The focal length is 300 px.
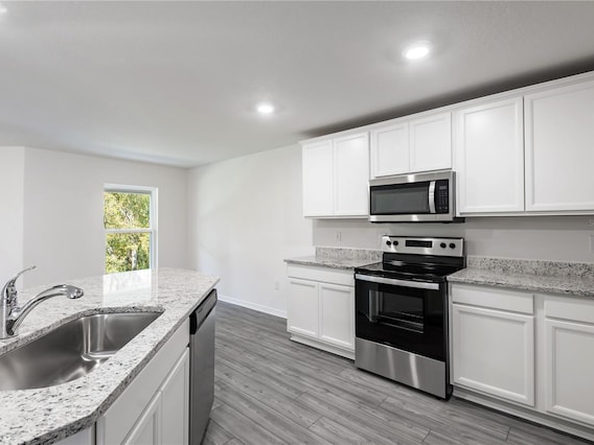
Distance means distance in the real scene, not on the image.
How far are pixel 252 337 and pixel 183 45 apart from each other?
2.95 meters

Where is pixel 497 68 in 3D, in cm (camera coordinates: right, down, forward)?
(136, -105, 207)

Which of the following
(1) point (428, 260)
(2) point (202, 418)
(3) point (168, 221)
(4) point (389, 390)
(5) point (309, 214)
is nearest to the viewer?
(2) point (202, 418)

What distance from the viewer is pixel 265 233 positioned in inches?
176

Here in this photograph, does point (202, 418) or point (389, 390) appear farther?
point (389, 390)

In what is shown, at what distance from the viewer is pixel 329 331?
303 centimetres

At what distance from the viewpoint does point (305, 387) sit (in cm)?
245

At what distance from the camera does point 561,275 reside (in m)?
2.30

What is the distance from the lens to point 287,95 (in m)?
2.46

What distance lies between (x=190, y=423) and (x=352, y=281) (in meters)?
1.76

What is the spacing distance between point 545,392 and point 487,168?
1561 millimetres

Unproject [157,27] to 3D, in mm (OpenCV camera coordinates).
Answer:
(-741, -1034, 1582)

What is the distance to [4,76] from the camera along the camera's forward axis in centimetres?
206

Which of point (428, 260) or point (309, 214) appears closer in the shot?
point (428, 260)

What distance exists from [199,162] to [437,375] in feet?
14.9

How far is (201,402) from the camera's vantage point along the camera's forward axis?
173cm

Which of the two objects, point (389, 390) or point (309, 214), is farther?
point (309, 214)

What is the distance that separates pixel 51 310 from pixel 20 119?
8.23ft

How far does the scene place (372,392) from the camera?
2386 mm

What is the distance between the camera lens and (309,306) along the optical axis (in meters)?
3.20

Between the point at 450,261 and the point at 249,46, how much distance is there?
2369mm

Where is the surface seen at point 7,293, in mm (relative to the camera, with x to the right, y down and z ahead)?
(-1111, 271, 1136)

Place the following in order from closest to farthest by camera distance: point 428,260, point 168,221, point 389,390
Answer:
point 389,390
point 428,260
point 168,221
